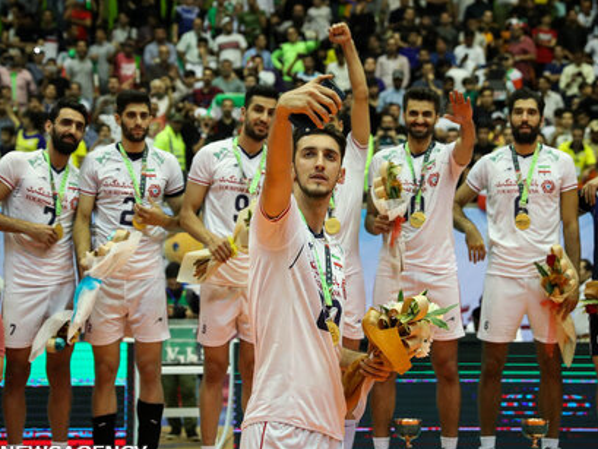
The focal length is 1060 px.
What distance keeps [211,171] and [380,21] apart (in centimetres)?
1298

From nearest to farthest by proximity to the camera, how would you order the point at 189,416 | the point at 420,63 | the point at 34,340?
the point at 34,340, the point at 189,416, the point at 420,63

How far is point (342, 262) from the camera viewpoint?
4744mm

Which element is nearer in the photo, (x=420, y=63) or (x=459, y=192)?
(x=459, y=192)

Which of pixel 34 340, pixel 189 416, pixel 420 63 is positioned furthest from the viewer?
pixel 420 63

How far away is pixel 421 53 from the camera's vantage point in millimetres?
17703

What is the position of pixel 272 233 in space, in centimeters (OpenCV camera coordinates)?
(-10, 3, 418)

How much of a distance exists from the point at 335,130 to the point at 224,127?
34.7 ft

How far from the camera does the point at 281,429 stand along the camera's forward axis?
4.36 metres

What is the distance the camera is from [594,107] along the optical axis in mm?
16254

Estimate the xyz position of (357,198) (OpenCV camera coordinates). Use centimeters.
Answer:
(42, -19, 755)

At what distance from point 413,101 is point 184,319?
11.9 feet

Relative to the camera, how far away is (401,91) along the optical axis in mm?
16968

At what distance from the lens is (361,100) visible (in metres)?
6.95

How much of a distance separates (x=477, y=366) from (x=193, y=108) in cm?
826

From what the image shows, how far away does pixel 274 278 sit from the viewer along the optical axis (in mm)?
4380

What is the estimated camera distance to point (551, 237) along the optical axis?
769 cm

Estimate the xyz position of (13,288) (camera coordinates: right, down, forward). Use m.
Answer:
(-1.99, 0.45, 7.45)

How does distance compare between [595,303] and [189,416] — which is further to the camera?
[189,416]

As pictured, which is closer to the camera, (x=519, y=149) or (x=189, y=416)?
(x=519, y=149)

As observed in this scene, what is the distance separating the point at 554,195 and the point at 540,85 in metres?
9.88

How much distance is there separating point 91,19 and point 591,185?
45.7ft

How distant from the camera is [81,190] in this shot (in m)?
7.57
